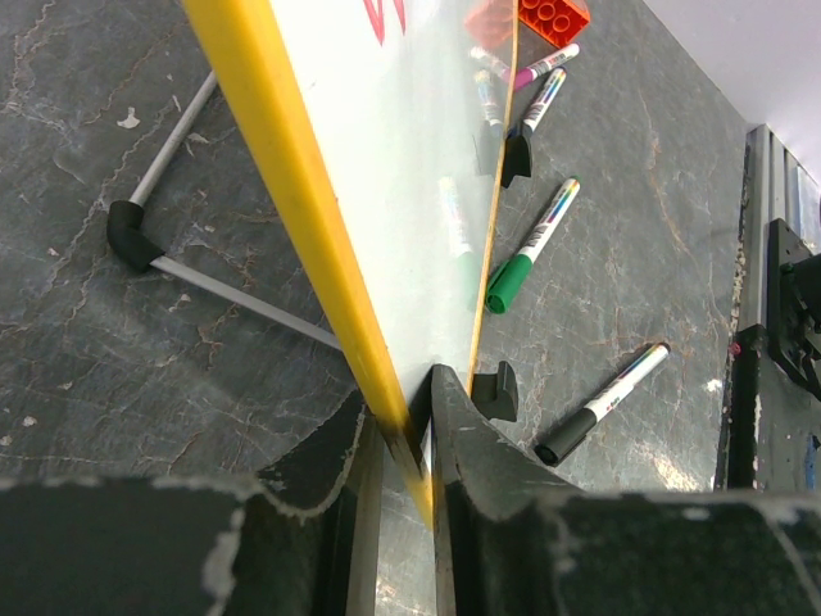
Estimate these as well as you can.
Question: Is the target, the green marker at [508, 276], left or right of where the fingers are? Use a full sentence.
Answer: In the photo, the green marker at [508, 276] is found to the right of the gripper.

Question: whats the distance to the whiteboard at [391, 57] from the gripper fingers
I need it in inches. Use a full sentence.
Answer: Distance from the claw tips to the whiteboard at [391, 57] is estimated at 3.3 in.

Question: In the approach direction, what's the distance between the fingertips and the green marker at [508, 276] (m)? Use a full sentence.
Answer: The gripper's remaining advance to be level with the green marker at [508, 276] is 0.114 m.

